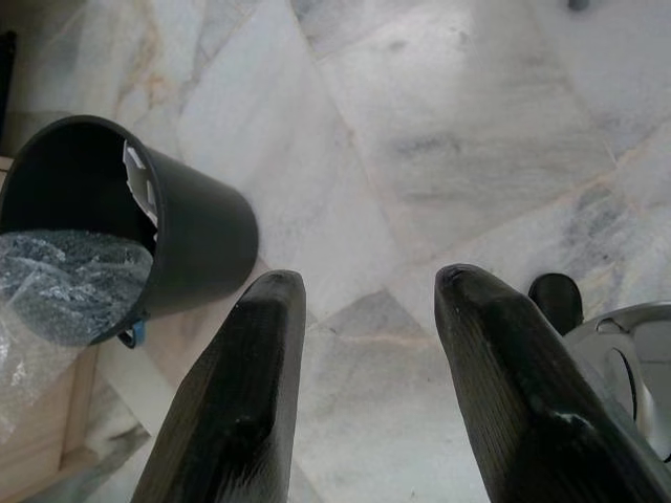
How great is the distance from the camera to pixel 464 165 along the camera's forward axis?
2.108ft

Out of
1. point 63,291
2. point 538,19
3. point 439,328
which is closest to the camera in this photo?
point 439,328

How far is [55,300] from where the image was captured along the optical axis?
1.781ft

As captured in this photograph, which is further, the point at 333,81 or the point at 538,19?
the point at 333,81

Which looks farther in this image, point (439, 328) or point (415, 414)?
point (415, 414)

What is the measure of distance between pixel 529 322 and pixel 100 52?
1.069 m

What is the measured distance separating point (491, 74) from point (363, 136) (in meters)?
0.210

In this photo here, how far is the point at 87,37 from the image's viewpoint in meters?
0.904

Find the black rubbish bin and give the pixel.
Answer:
[206, 231]

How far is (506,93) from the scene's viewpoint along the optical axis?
0.627 meters

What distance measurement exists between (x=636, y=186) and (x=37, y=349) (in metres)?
0.804

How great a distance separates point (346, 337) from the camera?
27.37 inches

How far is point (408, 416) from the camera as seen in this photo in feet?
2.166

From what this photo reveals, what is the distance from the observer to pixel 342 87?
0.711m

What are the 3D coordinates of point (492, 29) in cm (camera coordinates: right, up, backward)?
(22.6, 33.1, -63.7)

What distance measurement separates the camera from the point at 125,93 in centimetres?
86.6

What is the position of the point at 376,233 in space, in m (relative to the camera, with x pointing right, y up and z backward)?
(0.058, 0.030, -0.683)
